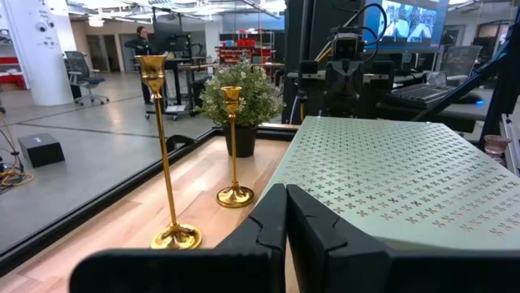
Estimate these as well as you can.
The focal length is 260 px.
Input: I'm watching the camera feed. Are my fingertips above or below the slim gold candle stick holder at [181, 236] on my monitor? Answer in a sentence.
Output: The fingertips appear above the slim gold candle stick holder at [181, 236] in the picture.
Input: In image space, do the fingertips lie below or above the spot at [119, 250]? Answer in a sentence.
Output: In the 2D image, the fingertips are above the spot at [119, 250].
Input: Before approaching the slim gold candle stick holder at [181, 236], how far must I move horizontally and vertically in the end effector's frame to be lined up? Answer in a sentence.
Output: The gripper should go 12.3cm left and 18.3cm down.
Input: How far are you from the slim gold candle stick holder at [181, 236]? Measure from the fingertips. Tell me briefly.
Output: 30.1cm in a straight line.
